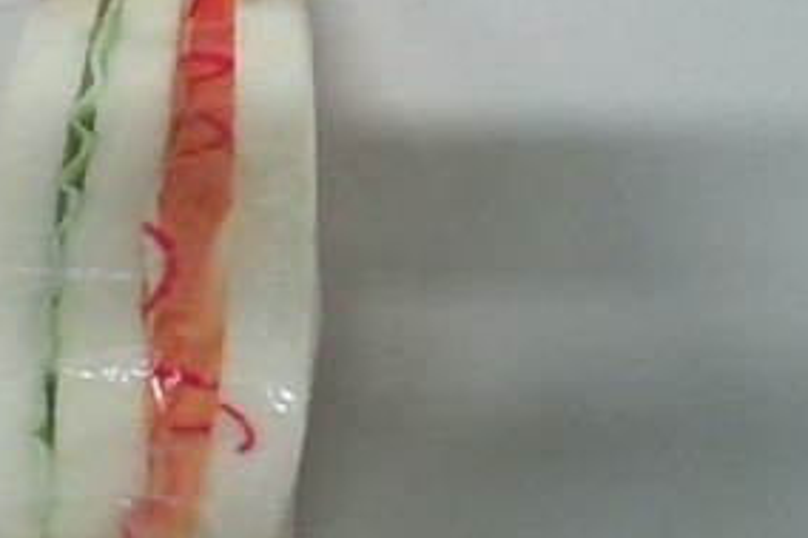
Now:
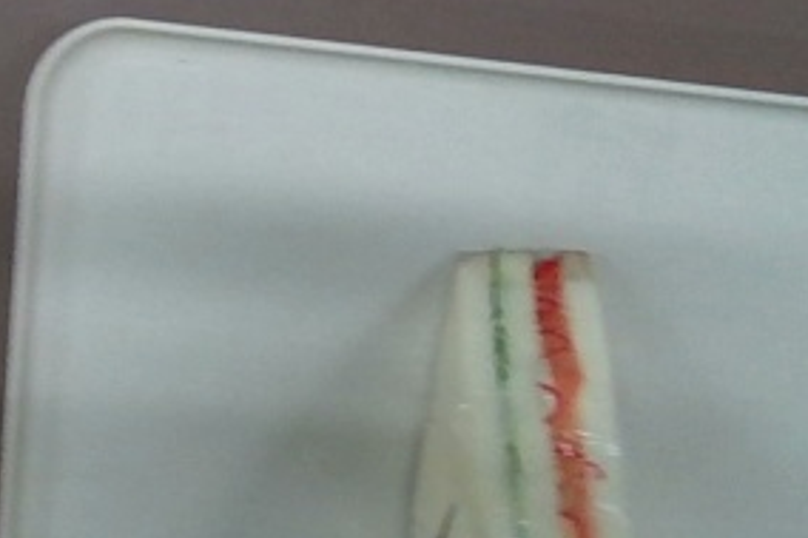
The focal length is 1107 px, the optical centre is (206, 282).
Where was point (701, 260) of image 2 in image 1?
out of view
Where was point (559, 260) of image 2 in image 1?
out of view
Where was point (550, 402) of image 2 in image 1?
[176, 263]
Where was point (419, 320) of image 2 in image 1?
out of view
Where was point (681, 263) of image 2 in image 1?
out of view
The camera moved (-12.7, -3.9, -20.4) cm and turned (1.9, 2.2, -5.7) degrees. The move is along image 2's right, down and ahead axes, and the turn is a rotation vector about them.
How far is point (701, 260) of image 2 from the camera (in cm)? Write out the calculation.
Match in image 1: out of view, so can't triangulate
Estimated depth ≈ 40.6 cm
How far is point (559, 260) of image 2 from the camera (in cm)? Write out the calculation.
Match in image 1: out of view, so can't triangulate
Estimated depth ≈ 40.3 cm
